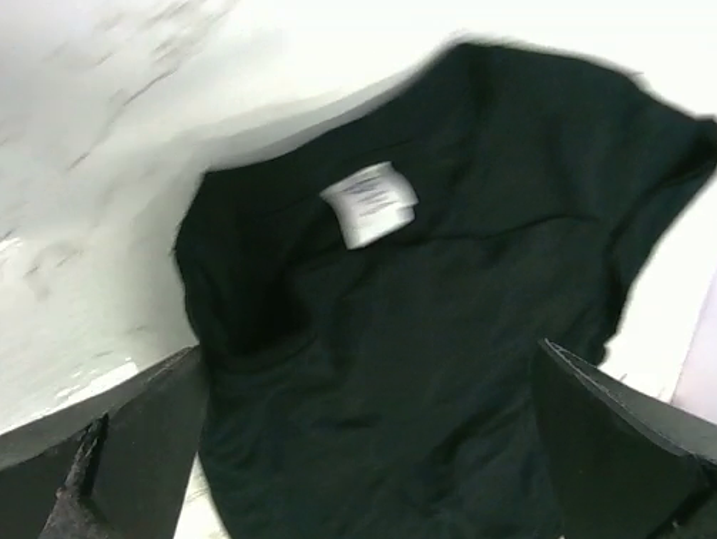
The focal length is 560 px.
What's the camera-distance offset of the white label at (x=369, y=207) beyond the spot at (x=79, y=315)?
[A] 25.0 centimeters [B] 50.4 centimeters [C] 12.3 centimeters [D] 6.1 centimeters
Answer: D
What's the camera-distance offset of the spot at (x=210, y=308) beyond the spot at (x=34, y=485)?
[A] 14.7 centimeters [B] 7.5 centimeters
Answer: A
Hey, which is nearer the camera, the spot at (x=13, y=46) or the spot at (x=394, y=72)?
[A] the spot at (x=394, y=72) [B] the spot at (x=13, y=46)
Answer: B
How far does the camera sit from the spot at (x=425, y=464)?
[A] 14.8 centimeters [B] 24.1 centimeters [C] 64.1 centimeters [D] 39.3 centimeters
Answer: D
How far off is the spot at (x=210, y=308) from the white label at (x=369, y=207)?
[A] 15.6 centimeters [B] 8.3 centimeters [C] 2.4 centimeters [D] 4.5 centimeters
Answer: B
